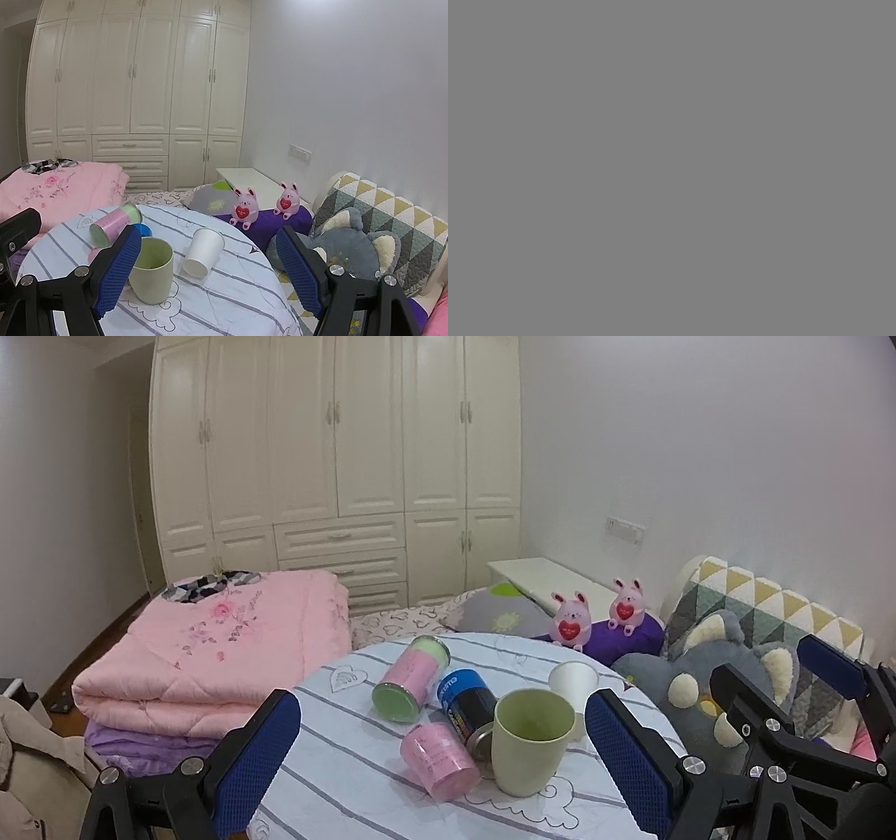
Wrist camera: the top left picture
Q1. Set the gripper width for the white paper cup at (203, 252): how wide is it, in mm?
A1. Approximately 63 mm

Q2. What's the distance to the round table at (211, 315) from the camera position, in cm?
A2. Approximately 28.9 cm

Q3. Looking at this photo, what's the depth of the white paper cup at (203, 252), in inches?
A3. Approximately 14.9 in

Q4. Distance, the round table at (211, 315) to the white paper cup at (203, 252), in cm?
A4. Approximately 12.3 cm

